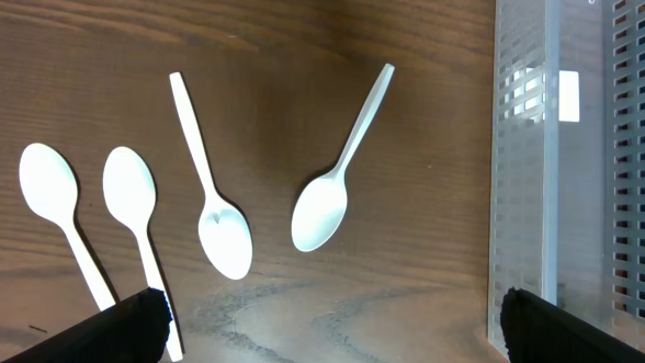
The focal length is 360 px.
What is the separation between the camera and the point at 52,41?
28.3cm

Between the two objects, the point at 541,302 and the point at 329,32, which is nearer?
the point at 541,302

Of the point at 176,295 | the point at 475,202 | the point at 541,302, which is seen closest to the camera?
the point at 541,302

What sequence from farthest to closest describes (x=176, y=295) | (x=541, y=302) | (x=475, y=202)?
1. (x=475, y=202)
2. (x=176, y=295)
3. (x=541, y=302)

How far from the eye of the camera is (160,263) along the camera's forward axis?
0.911 feet

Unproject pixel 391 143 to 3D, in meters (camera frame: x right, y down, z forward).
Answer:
(0.057, -0.032, 0.296)

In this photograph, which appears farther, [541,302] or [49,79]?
[49,79]

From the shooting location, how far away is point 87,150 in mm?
279

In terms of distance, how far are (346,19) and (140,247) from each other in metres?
0.248

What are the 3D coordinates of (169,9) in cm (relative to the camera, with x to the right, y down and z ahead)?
(-12.4, -14.0, 29.1)

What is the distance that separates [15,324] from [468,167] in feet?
1.223

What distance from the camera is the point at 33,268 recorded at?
271mm

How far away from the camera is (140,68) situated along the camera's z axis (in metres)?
0.286

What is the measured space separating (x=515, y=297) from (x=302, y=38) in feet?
0.864

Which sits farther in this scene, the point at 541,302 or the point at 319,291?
the point at 319,291

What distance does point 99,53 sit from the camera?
0.285 m

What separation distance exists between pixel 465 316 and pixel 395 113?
179 mm

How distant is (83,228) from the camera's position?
0.904 ft

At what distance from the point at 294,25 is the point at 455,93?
0.148m

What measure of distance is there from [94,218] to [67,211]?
0.068ft

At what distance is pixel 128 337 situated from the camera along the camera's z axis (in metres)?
0.079

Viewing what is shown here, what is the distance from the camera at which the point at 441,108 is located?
0.301m

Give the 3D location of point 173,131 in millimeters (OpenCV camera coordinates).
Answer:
(-117, -40, 285)
